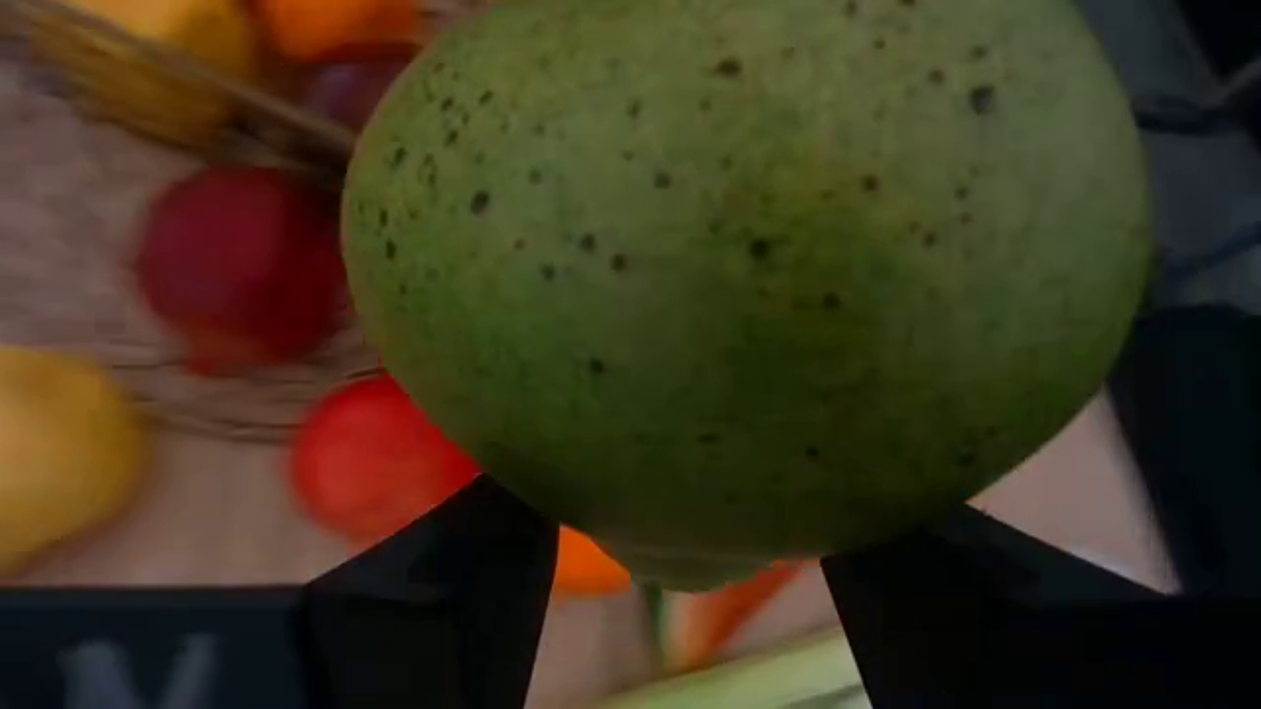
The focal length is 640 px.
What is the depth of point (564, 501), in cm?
6.3
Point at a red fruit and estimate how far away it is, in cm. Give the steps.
Pixel: (239, 264)
Opposite edges: (225, 167), (253, 364)
Apparent size = sqrt((253 - 225)^2 + (364 - 167)^2) = 199 px
Physical size: about 7.8 cm
Distance from the camera = focal length * physical size / apparent size = 640 * 7.8 / 199 = 25.1 cm
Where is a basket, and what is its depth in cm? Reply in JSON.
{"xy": [85, 174], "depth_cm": 30.9}
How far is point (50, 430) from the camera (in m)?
0.223
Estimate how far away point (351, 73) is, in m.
0.287
